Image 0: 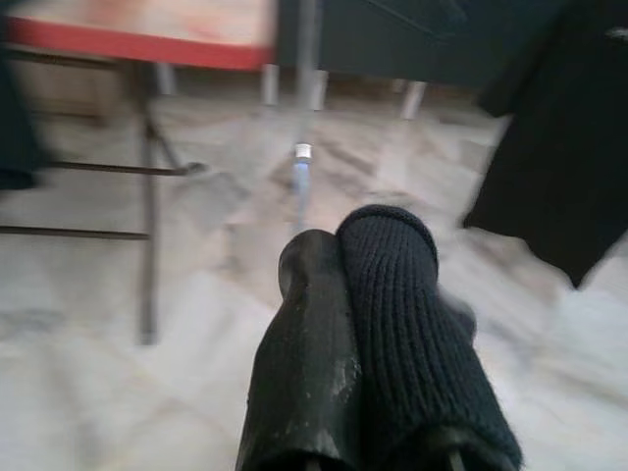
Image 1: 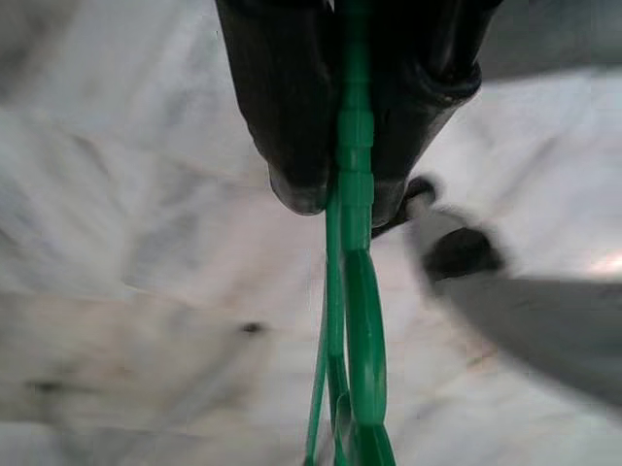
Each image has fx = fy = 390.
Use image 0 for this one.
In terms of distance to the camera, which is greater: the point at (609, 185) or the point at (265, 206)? the point at (265, 206)
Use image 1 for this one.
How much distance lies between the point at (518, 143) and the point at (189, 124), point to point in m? approximately 0.610 m
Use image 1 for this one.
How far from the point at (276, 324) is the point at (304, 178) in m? approximately 0.780 m
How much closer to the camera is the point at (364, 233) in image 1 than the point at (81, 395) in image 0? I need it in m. 0.697 m
